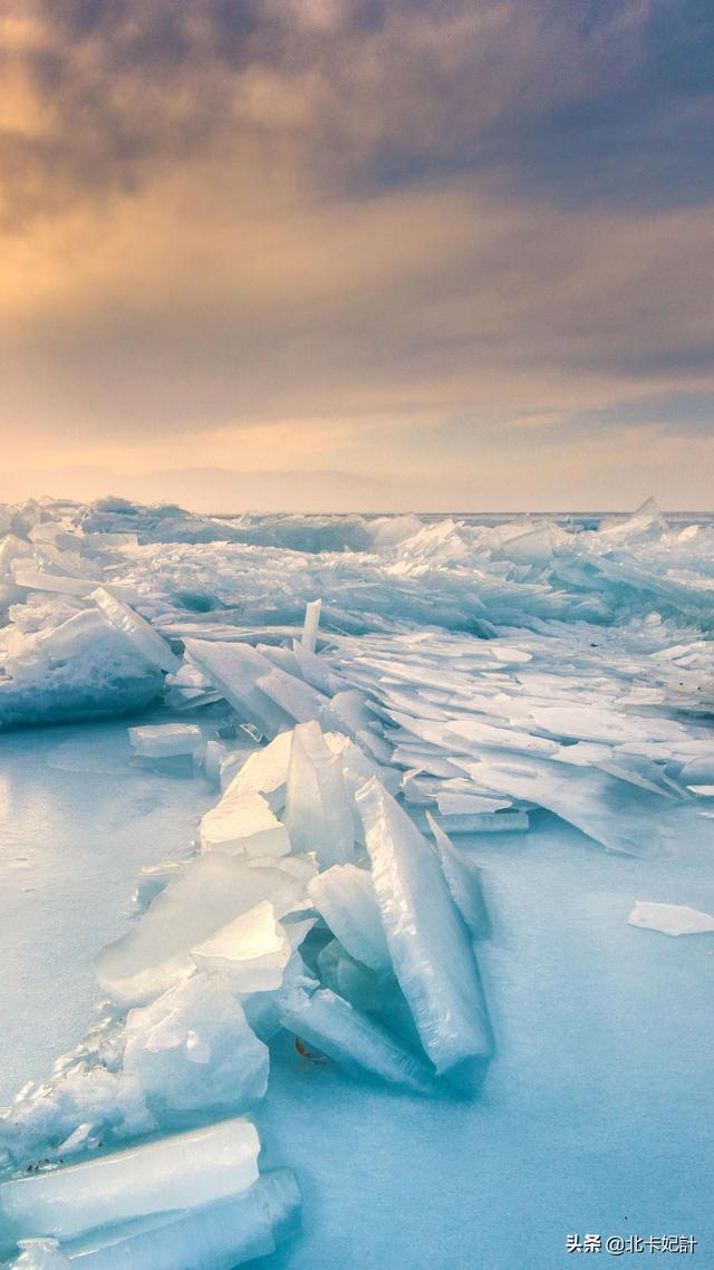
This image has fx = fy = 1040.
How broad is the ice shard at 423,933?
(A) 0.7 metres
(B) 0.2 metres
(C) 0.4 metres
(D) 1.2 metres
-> B
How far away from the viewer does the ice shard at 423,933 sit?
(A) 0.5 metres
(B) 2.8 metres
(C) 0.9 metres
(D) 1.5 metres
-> B
